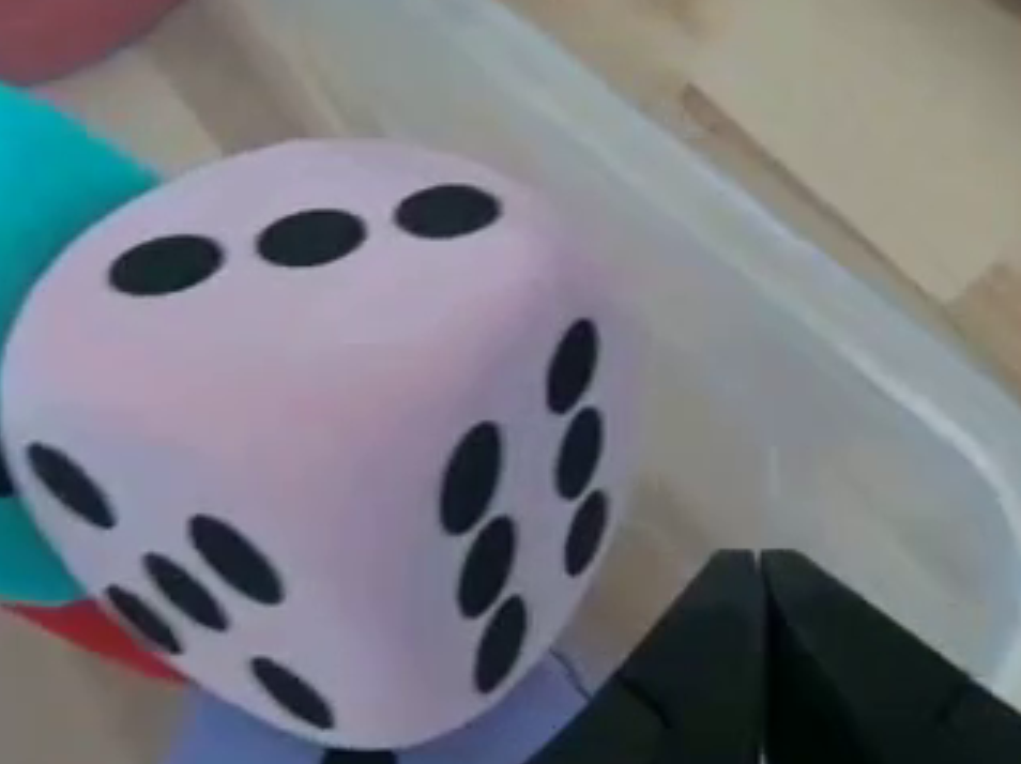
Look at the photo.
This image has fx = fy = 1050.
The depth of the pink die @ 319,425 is 14 centimetres.
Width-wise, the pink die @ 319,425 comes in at 10 centimetres.
